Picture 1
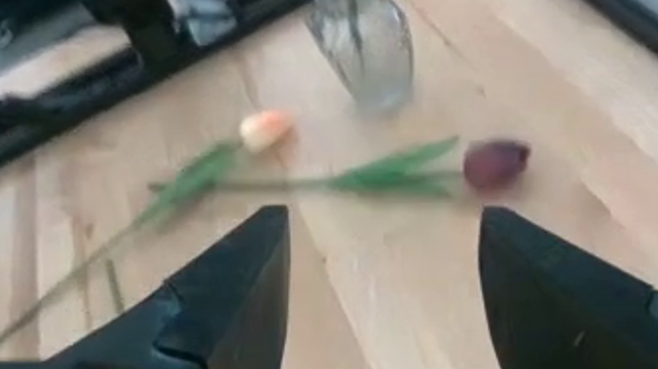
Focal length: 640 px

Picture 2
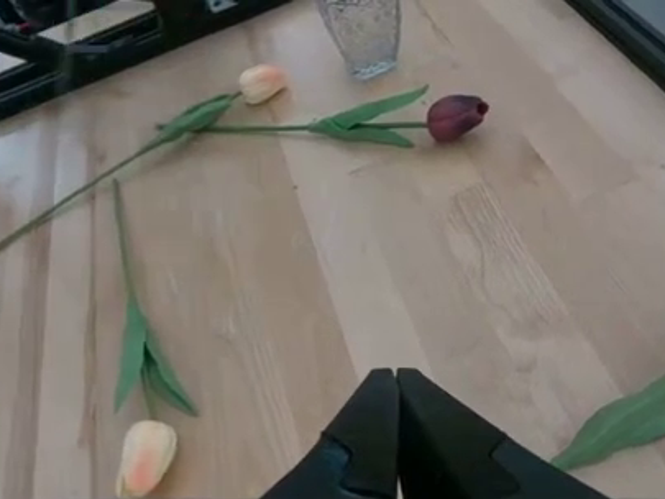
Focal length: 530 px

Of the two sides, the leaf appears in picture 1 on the left.
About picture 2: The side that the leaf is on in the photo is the right.
